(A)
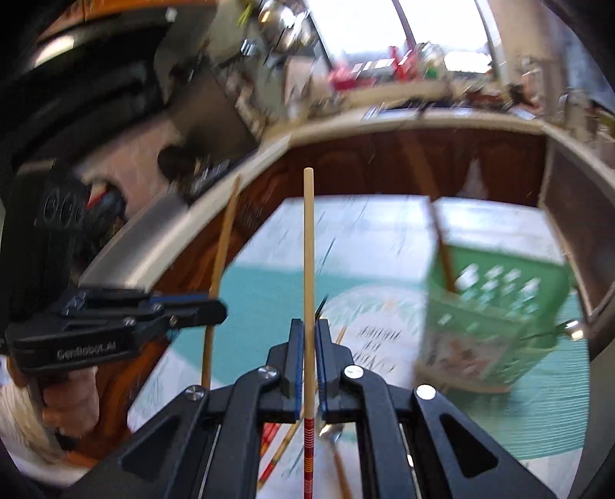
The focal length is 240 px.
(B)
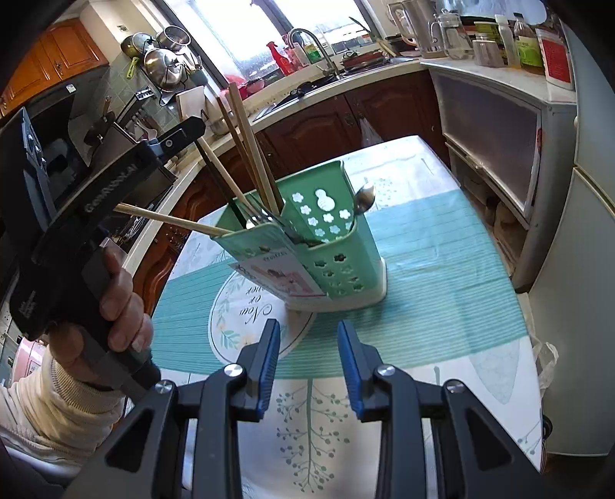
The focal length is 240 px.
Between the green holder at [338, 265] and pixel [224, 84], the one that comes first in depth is the green holder at [338, 265].
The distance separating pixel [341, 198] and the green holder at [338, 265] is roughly 6.1 cm.
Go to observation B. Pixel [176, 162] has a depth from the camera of 104.7 cm.
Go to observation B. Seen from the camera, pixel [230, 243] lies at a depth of 20.1 cm.
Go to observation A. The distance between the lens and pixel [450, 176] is 73.0 cm.
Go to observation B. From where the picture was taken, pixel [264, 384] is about 8.1 cm away.
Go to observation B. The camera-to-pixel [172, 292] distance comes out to 47.7 cm.
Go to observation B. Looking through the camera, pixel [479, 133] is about 47.6 cm away.
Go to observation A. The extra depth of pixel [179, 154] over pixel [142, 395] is 63.5 cm.
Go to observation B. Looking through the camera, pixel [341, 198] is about 20.8 cm away.
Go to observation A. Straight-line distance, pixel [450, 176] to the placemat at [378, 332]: 76.7 cm.
